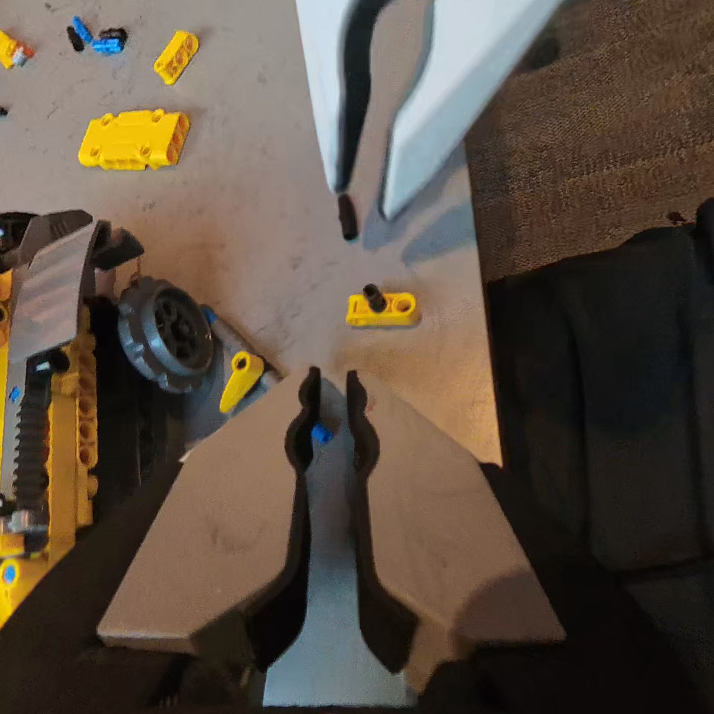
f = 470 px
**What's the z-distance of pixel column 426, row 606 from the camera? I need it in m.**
Approx. 0.064 metres

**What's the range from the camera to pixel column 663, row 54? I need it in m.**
Approx. 0.917 metres

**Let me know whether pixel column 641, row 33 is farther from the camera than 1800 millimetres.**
No

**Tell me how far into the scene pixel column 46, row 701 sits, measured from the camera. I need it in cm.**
Approx. 5.0 centimetres

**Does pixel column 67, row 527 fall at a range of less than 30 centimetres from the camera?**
Yes

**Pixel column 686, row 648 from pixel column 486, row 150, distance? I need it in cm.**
Approx. 93.4 centimetres

